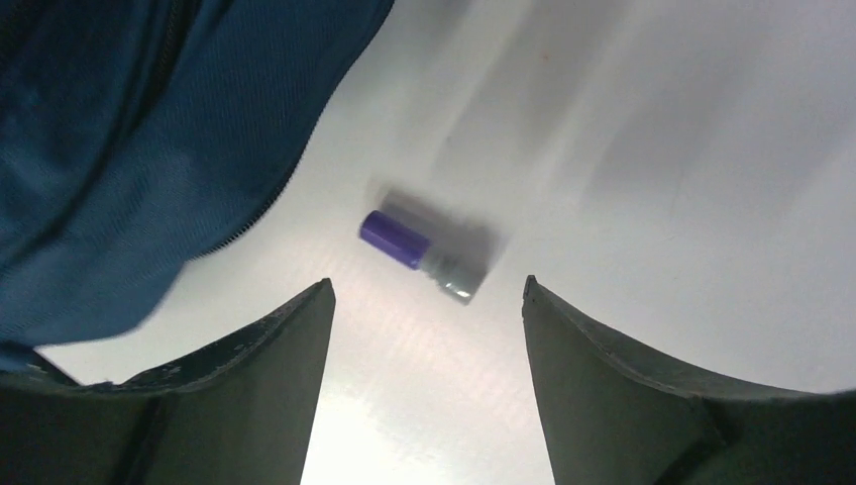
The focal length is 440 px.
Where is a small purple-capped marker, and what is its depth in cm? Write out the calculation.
Position in the image: (385, 232)
Endpoints: (363, 221), (476, 289)
Apparent span = sqrt((476 - 363)^2 + (289 - 221)^2) = 132 px
Physical span ≈ 5.8 cm
Depth = focal length * physical span / apparent span = 440 * 5.8 / 132 = 19.3 cm
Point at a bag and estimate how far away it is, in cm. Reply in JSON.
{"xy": [165, 95], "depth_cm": 11.1}
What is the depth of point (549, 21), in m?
0.168
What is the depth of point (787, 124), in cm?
15.8
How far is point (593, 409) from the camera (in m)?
0.086
